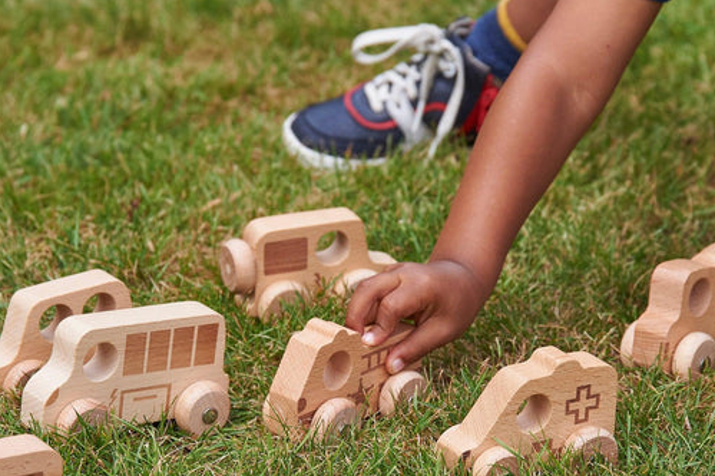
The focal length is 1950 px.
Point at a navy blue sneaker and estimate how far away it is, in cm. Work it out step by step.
Location: (396, 99)
Edge pixels: (290, 151), (482, 62)
Size in the image = √((482 − 290)² + (151 − 62)²) = 212 px
True size ≈ 16.4 cm
Depth = focal length × true size / size in the image = 1950 × 16.4 / 212 = 150.8 cm
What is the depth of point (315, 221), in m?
1.28
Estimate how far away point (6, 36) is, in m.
1.73
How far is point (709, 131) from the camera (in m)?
1.56
